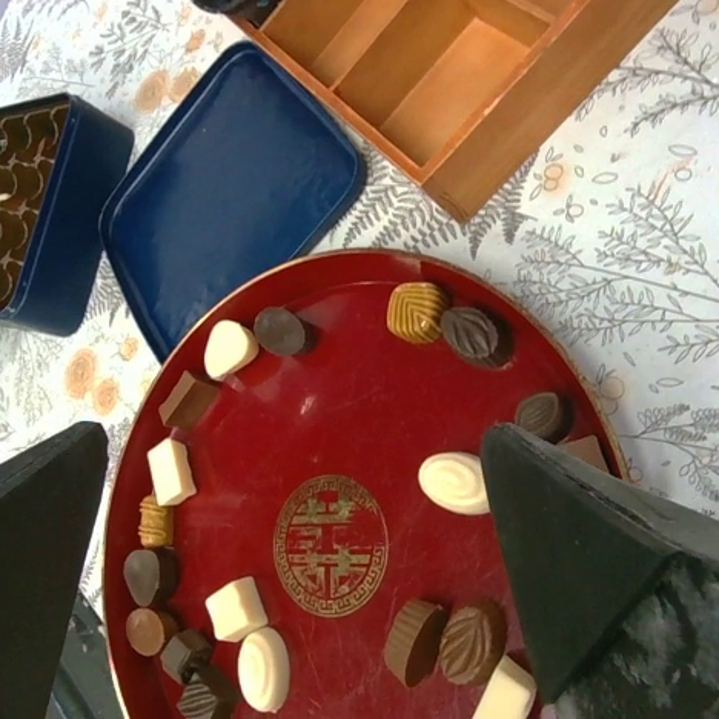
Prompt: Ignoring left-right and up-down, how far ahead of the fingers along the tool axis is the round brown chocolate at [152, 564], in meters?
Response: 0.073 meters

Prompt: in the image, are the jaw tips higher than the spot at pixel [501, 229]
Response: no

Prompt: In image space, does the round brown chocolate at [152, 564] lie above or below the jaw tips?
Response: below

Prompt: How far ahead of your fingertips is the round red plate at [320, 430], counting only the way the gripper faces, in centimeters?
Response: 11.8 centimeters

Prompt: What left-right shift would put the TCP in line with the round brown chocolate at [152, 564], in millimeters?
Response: left by 83 millimeters

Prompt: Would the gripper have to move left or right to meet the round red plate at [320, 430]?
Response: right

